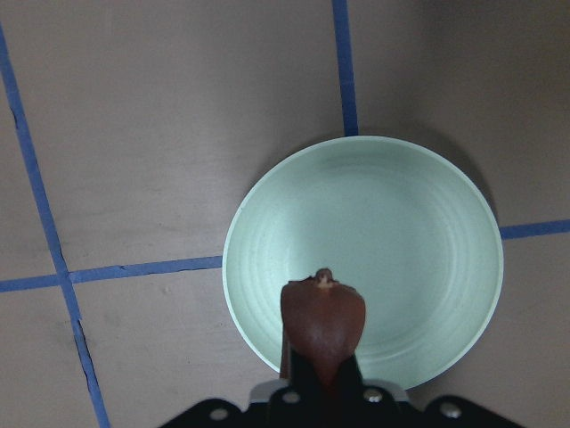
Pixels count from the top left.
Guess how far the surface at (418, 156) is from the lens. Round it.
Answer:
0.27 m
Guess how far the surface at (182, 94) is from the lens. Round it.
Answer:
0.29 m
Which is further off, the surface at (86, 20) or the surface at (170, 378)?
Answer:
the surface at (170, 378)
